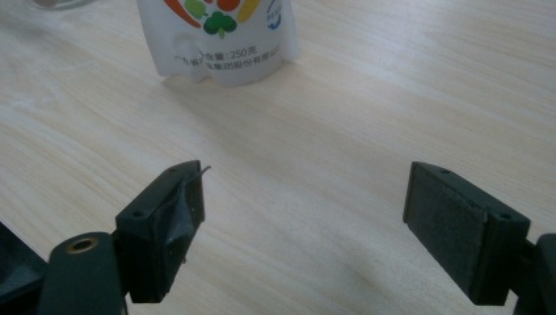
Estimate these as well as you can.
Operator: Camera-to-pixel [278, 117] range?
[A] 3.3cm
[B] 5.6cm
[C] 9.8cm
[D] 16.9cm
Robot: [D]
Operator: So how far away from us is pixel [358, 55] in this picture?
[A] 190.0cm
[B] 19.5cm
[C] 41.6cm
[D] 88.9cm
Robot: [B]
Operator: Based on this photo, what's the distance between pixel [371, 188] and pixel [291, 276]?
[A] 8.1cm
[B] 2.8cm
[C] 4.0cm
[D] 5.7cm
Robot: [D]
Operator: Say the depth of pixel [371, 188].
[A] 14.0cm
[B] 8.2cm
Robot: [A]
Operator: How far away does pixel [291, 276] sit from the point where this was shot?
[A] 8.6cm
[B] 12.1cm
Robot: [B]
